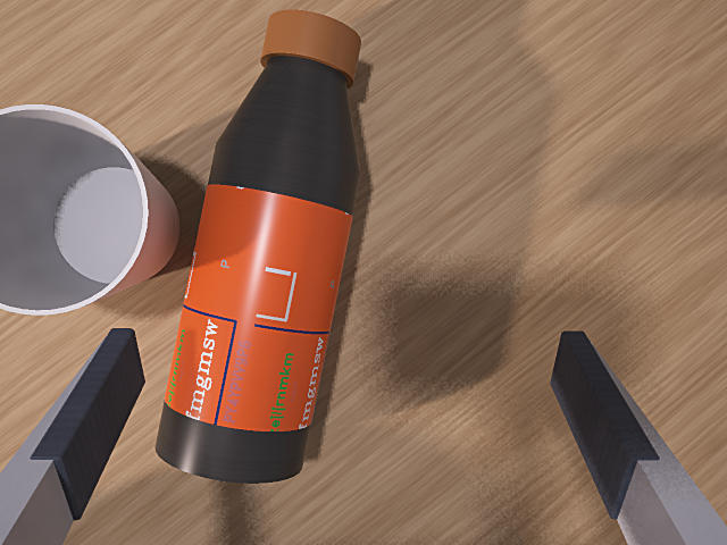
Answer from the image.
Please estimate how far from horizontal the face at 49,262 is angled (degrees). approximately 85 degrees
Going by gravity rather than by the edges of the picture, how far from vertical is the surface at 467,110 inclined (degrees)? approximately 90 degrees
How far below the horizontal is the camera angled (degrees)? approximately 84 degrees
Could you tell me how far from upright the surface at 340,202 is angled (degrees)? approximately 39 degrees
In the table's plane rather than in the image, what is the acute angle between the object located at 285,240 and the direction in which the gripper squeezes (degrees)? approximately 79 degrees
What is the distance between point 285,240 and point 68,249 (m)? approximately 0.085 m
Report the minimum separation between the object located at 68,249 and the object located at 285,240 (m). approximately 0.008 m
